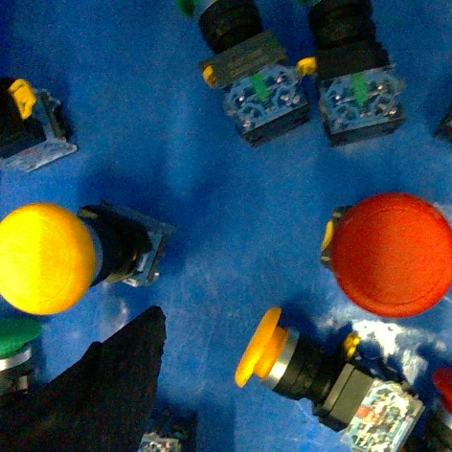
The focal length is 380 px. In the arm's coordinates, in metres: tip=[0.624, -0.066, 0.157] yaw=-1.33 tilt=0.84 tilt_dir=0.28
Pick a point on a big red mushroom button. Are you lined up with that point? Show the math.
Big red mushroom button: pixel (393, 255)
Where the gripper would land if lowered straight down: (306, 333)
Error right in the picture ≈ 0.024 m
Error up in the picture ≈ 0.020 m
Picture right, in the arm's axes = (cos(yaw), sin(yaw)) = (cos(-1.33), sin(-1.33)) = (0.238, -0.971)
Picture up, in the arm's axes = (-sin(yaw), cos(yaw)) = (0.971, 0.238)
Move = error right × picture right + error up × picture up = 0.024 × (0.238, -0.971) + 0.020 × (0.971, 0.238) = (0.025, -0.019) m
New position = tip + move = (0.624, -0.066) + (0.025, -0.019) = (0.649, -0.085) m
Length of the move = √(0.025² + (-0.019)²) = 0.031 m
Lined up (within 0.02 m)? 0.031 ≥ 0.02, so no
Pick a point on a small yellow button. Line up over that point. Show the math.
Small yellow button: pixel (262, 349)
Where the gripper would land if lowered straight down: (306, 333)
Error right in the picture ≈ -0.018 m
Error up in the picture ≈ -0.007 m
Picture right, in the arm's axes = (cos(yaw), sin(yaw)) = (cos(-1.33), sin(-1.33)) = (0.238, -0.971)
Picture up, in the arm's axes = (-sin(yaw), cos(yaw)) = (0.971, 0.238)
Move = error right × picture right + error up × picture up = -0.018 × (0.238, -0.971) + (-0.007) × (0.971, 0.238) = (-0.011, 0.016) m
New position = tip + move = (0.624, -0.066) + (-0.011, 0.016) = (0.613, -0.050) m
Length of the move = √((-0.011)² + 0.016²) = 0.019 m
Already lined up (within 0.02 m)? 0.019 < 0.02, so yes
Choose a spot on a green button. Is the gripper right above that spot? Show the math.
Green button: pixel (0, 336)
Where the gripper would land if lowered straight down: (306, 333)
Error right in the picture ≈ -0.143 m
Error up in the picture ≈ -0.003 m
Picture right, in the arm's axes = (cos(yaw), sin(yaw)) = (cos(-1.33), sin(-1.33)) = (0.238, -0.971)
Picture up, in the arm's axes = (-sin(yaw), cos(yaw)) = (0.971, 0.238)
Move = error right × picture right + error up × picture up = -0.143 × (0.238, -0.971) + (-0.003) × (0.971, 0.238) = (-0.037, 0.138) m
New position = tip + move = (0.624, -0.066) + (-0.037, 0.138) = (0.587, 0.072) m
Length of the move = √((-0.037)² + 0.138²) = 0.143 m
Lined up (within 0.02 m)? 0.143 ≥ 0.02, so no
